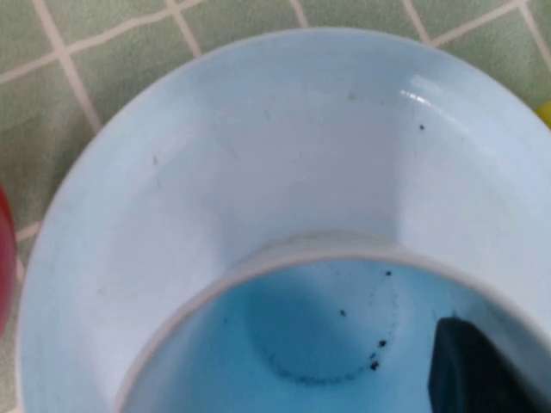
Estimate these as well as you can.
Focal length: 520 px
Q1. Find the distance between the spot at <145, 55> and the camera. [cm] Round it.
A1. 18 cm

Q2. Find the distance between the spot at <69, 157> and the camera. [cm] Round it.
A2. 18 cm

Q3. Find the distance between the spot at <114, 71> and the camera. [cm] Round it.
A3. 18 cm

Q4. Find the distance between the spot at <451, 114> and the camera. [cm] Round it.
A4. 19 cm

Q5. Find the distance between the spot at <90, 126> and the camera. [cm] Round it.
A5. 18 cm

